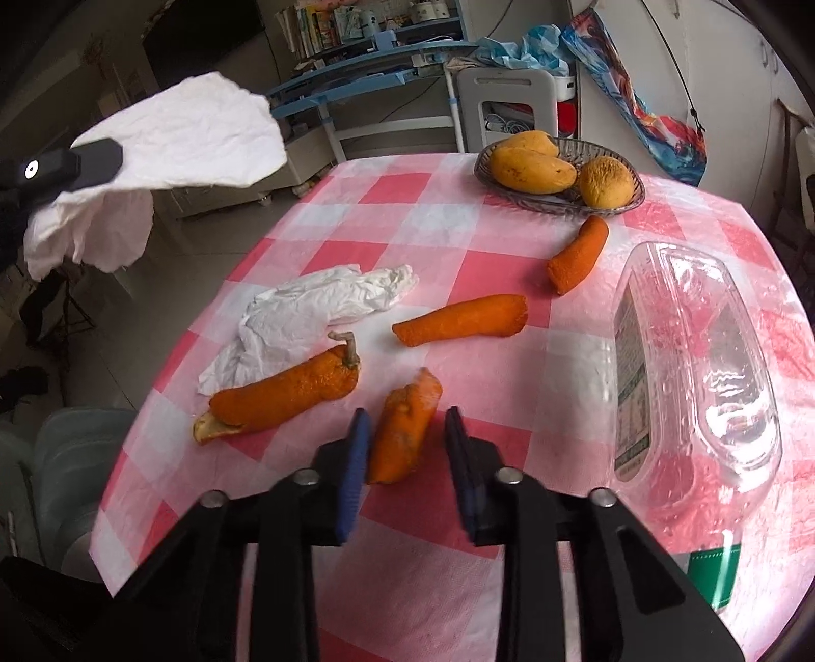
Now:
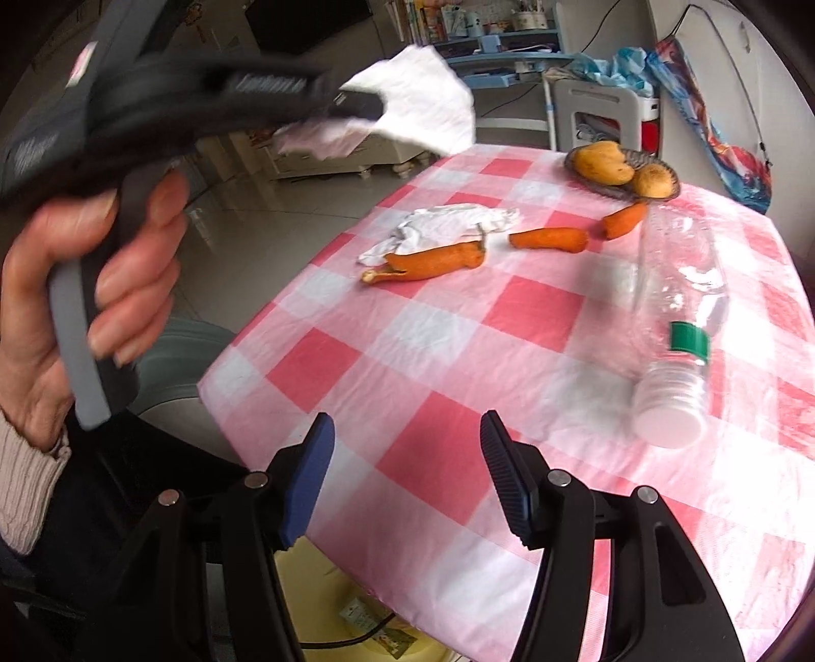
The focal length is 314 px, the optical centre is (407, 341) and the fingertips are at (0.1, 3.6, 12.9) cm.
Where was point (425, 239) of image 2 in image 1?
[270, 348]
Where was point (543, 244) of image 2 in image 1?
[453, 336]
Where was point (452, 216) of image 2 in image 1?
[304, 302]
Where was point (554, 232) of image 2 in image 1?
[469, 313]
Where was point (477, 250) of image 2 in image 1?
[342, 367]
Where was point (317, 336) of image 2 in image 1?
[167, 516]
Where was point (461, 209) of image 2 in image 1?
[318, 284]
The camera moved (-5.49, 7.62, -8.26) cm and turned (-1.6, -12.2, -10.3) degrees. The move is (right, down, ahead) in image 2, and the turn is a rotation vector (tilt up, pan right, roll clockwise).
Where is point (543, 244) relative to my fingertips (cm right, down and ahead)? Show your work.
Same point in image 1: (453, 336)
Lens distortion: too large to triangulate
Depth ≈ 22.3 cm
Right of the camera ≈ 10.8 cm
Down from the camera ≈ -7.7 cm
Offset = (right, down, depth) - fingertips = (10.8, -7.7, 22.3) - (0.1, 3.6, 12.9) = (10.7, -11.3, 9.4) cm
If I closed now, would that point be between the fingertips? no
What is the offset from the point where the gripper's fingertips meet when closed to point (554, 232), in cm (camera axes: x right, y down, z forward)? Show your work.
Same point in image 1: (469, 313)
Lens distortion: too large to triangulate
Depth ≈ 21.6 cm
Right of the camera ≈ 11.5 cm
Down from the camera ≈ -8.5 cm
Offset = (right, down, depth) - fingertips = (11.5, -8.5, 21.6) - (0.1, 3.6, 12.9) = (11.4, -12.1, 8.7) cm
If I closed now, would that point be between the fingertips? no
